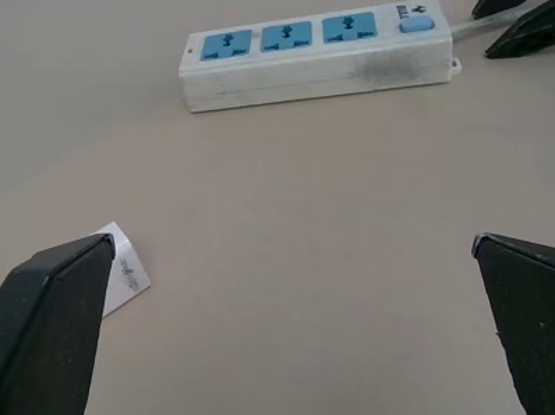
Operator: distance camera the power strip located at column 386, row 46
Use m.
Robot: Looks like 0.331 m.
